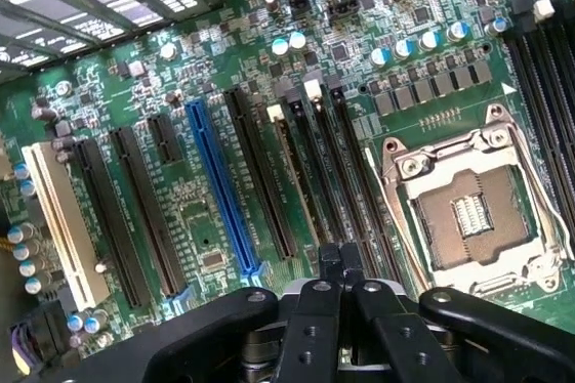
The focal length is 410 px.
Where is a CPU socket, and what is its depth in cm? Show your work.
Pixel: (470, 219)
Edges: (451, 138), (501, 291)
Apparent span = sqrt((501 - 451)^2 + (291 - 138)^2) = 161 px
Physical span ≈ 8.3 cm
Depth = focal length * physical span / apparent span = 410 * 8.3 / 161 = 21.1 cm
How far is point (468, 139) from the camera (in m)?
0.203
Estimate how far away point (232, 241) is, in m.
0.199
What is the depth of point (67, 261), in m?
0.196
